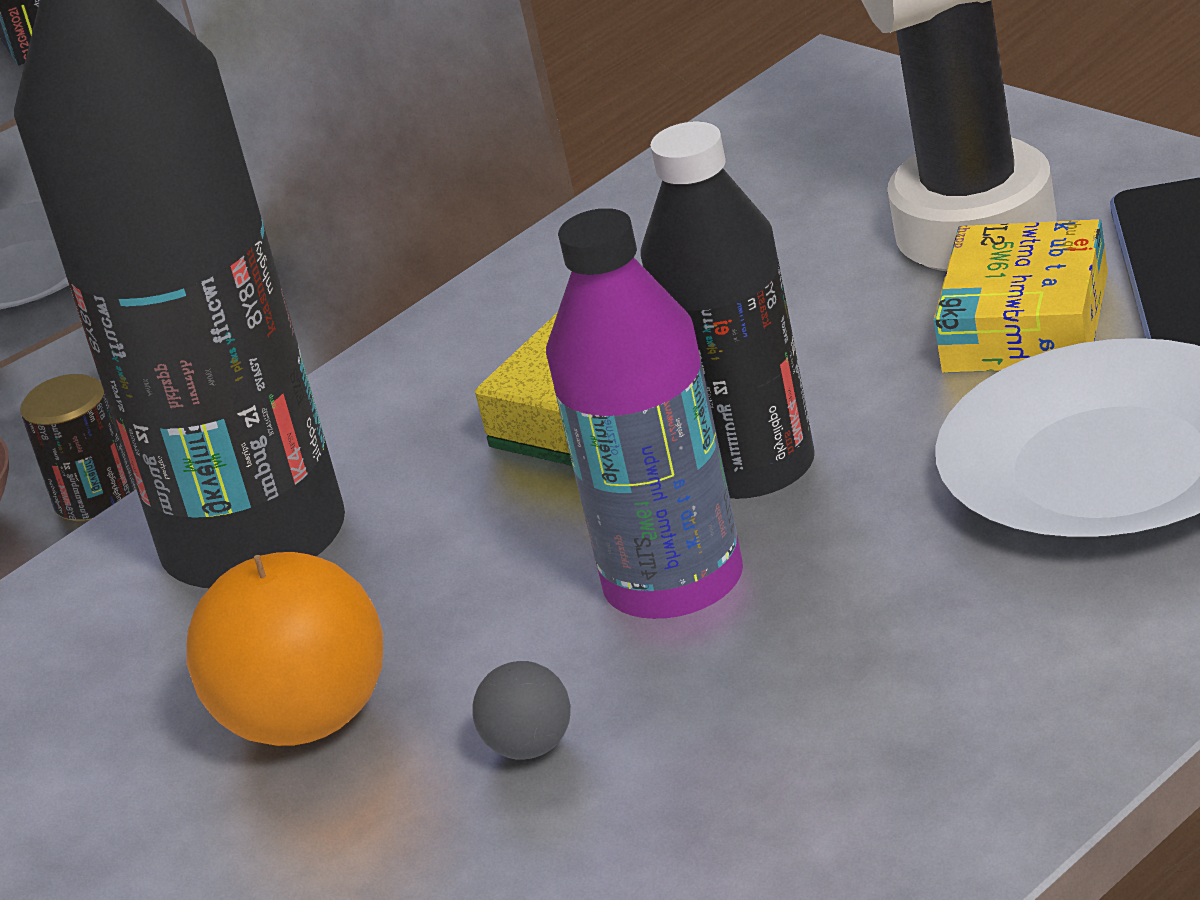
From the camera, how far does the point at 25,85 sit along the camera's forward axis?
4.599 feet

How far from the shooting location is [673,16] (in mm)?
3511

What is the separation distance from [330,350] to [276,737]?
1.552m

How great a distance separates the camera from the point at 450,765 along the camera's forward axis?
54.10 inches

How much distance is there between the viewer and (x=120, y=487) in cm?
290.8

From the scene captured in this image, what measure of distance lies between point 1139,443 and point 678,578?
0.700ft

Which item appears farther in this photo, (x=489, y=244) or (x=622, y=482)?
(x=489, y=244)

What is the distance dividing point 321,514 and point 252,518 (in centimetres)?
3.8

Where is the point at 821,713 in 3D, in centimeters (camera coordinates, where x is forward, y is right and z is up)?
(135.6, 8.9, -10.6)

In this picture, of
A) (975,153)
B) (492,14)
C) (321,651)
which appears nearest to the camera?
(321,651)

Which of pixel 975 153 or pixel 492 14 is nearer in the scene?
pixel 975 153

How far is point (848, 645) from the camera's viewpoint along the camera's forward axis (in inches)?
54.69

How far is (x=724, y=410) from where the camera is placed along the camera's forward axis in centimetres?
146.5

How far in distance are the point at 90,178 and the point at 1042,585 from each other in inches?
16.91

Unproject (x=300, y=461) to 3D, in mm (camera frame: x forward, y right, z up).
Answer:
(1496, -133, -5)

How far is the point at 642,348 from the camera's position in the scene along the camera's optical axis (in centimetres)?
136.1

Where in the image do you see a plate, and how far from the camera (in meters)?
(1081,439), 1.472 meters

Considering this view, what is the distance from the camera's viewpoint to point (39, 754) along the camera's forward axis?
143.5 centimetres
